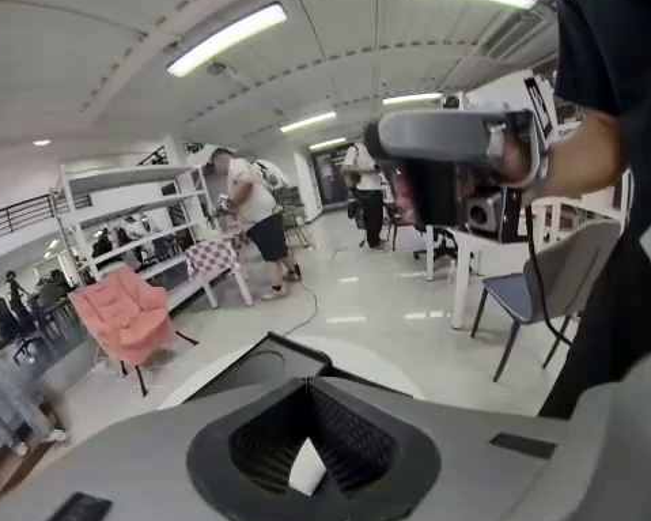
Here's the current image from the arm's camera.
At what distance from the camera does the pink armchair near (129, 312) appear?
1.31 meters.
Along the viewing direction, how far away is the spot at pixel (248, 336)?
1.60 meters.
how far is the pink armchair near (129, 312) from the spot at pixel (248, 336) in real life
1.11 meters.
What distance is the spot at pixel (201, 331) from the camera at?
1.79 meters.
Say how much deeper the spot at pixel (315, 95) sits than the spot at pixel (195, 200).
0.52 meters.
